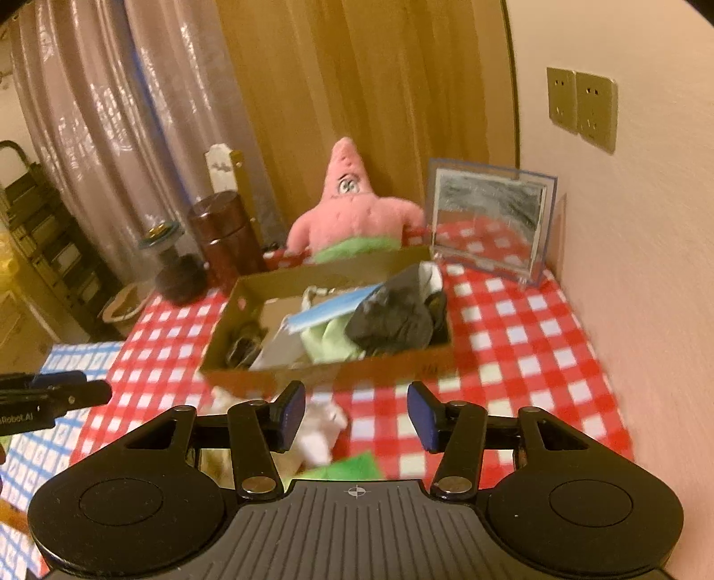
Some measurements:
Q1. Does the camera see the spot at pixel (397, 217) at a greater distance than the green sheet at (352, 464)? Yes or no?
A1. Yes.

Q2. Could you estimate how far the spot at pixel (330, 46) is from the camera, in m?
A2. About 0.444 metres.

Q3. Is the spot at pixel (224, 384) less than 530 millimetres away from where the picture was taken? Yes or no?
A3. Yes.

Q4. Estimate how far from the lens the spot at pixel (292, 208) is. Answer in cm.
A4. About 66.8 centimetres.

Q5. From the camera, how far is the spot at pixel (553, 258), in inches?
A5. About 19.7 inches.

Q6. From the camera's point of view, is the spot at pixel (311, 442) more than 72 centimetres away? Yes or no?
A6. No.

